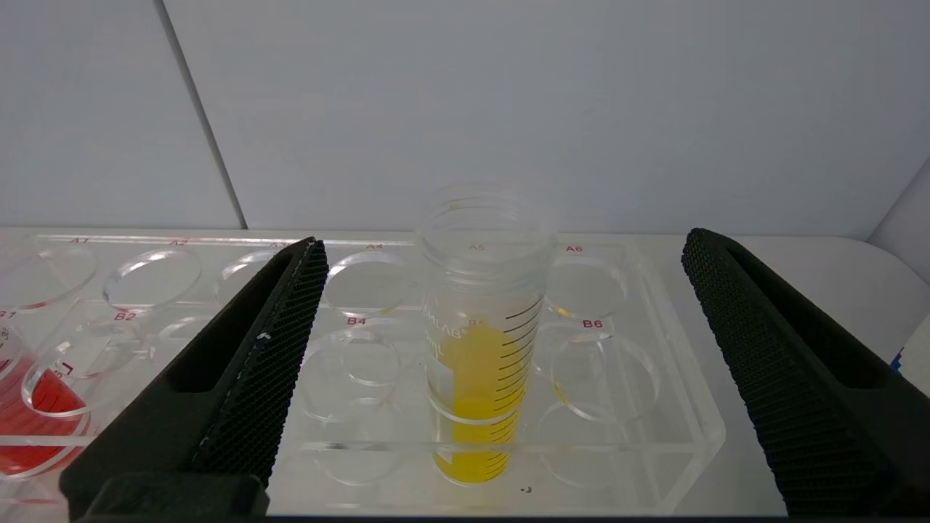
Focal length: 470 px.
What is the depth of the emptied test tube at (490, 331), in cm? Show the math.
Real size ~ 2.6 cm
Edges: (427, 336), (536, 329)
Apparent size = sqrt((536 - 427)**2 + (336 - 329)**2) = 109 px
Depth = focal length * real size / apparent size = 470 * 2.6 / 109 = 11.2 cm
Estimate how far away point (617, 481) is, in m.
0.176
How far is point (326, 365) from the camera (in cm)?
20.7
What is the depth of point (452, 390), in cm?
12.1
